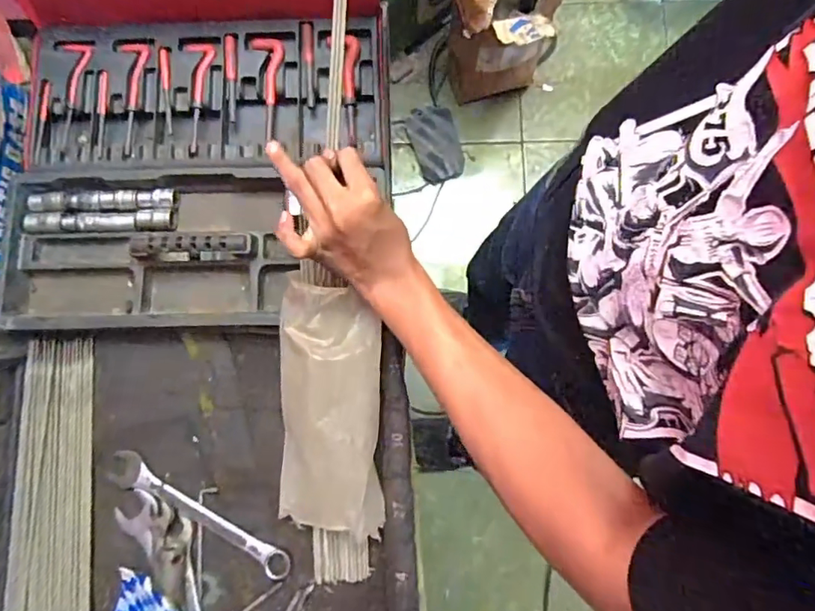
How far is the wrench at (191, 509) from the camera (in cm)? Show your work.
Opposite edges: (113, 461), (288, 577)
Real size across the line of sight ~ 20.1 cm
Apparent size = sqrt((288 - 113)**2 + (577 - 461)**2) = 210 px
Focal length ~ 530 px
Depth = focal length * real size / apparent size = 530 * 20.1 / 210 = 50.7 cm
